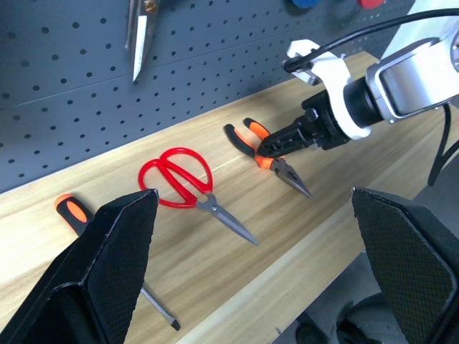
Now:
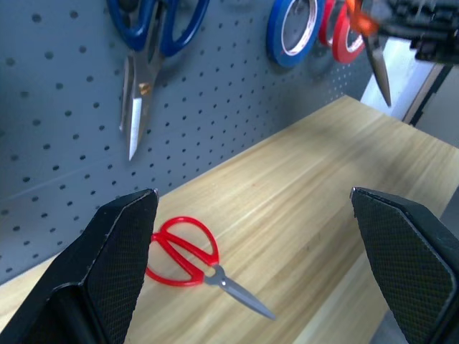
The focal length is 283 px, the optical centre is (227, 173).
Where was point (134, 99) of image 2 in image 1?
[139, 16]
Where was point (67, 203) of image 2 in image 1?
[74, 120]
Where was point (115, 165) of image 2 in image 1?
[120, 88]
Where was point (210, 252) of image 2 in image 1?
[205, 182]
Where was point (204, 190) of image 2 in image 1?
[207, 127]
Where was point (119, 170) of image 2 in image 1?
[124, 94]
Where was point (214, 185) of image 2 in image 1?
[217, 124]
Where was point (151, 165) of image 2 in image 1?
[156, 94]
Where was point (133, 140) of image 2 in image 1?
[137, 60]
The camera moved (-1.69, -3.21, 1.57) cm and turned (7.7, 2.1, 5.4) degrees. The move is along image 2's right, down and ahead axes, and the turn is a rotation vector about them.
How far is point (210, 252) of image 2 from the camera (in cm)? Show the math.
In image 1: (205, 182)
Lens distortion: small
Corrected for the turn = (205, 182) rotated by (-7.7, -2.1, -5.4) degrees = (197, 223)
Disparity in y = 223 - 252 = -29 px
Pixels from centre = 223 - 173 = 50 px
Depth = (focal length * move down - pixels from centre * move ahead) / disparity = (283 * (-3.21) - 50 * 1.57) / (-29) = (-908.43 - 78.5) / (-29) = -986.93 / (-29) = 34.0 cm
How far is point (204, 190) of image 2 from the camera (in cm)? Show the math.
In image 1: (207, 127)
Lens distortion: small
Corrected for the turn = (207, 127) rotated by (-7.7, -2.1, -5.4) degrees = (194, 168)
Disparity in y = 168 - 190 = -22 px
Pixels from centre = 168 - 173 = -5 px
Depth = (focal length * move down - pixels from centre * move ahead) / disparity = (283 * (-3.21) - (-5) * 1.57) / (-22) = (-908.43 - (-7.85)) / (-22) = -900.58 / (-22) = 40.9 cm
